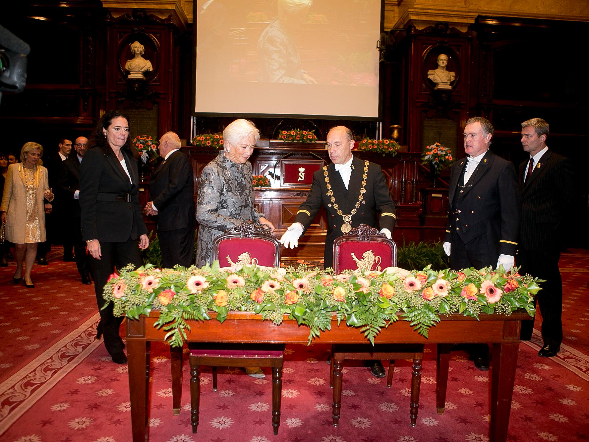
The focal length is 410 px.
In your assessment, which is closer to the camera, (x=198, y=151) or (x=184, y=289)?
(x=184, y=289)

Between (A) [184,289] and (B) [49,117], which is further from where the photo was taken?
(B) [49,117]

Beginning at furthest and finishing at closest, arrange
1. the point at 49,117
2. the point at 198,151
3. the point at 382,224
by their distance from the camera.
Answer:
1. the point at 49,117
2. the point at 198,151
3. the point at 382,224

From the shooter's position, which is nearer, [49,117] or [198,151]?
[198,151]

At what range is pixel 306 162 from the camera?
746 centimetres

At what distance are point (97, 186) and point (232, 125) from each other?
3.34 ft

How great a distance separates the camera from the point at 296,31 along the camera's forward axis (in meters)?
8.79

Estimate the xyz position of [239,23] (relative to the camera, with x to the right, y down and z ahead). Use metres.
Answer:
(-1.18, -4.24, 8.70)

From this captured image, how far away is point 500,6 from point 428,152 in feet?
14.9

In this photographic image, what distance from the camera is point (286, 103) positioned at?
8.90 metres

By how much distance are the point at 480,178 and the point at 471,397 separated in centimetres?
146

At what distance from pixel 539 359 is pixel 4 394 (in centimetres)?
390

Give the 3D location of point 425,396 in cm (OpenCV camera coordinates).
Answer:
(87, 116, 267)

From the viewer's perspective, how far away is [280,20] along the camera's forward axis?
344 inches

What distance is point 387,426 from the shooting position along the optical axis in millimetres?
2285

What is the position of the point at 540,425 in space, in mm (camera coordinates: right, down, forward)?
(1404, 1167, 2304)

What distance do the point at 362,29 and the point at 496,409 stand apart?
8649mm

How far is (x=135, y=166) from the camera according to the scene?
3111mm

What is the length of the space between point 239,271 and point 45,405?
1624mm

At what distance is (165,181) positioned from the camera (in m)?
3.80

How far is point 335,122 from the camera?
9.64 meters

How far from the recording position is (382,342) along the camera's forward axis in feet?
5.69

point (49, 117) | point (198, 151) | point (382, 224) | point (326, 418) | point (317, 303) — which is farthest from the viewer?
point (49, 117)
